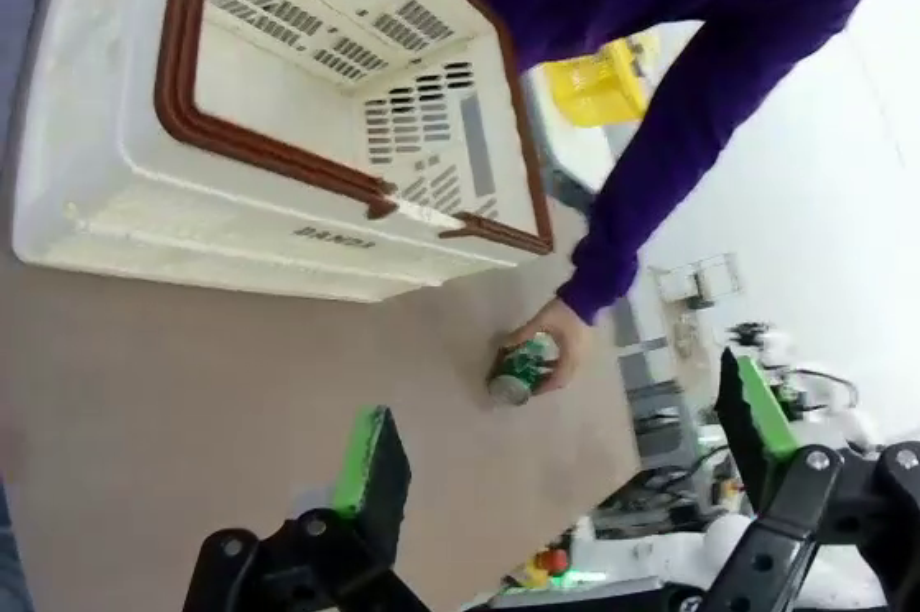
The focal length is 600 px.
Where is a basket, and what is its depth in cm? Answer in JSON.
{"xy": [275, 106], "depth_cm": 53.3}
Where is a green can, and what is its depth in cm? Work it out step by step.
Location: (520, 369)
Edge pixels: (503, 355), (541, 382)
Size in pixels = √((541 - 503)² + (382 - 355)²) = 47 px
Physical size ≈ 5.9 cm
Distance = focal length · physical size / size in pixels = 600 · 5.9 / 47 = 75.3 cm
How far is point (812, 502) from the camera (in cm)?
8.4
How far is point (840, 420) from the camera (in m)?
1.147
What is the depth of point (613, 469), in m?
1.064
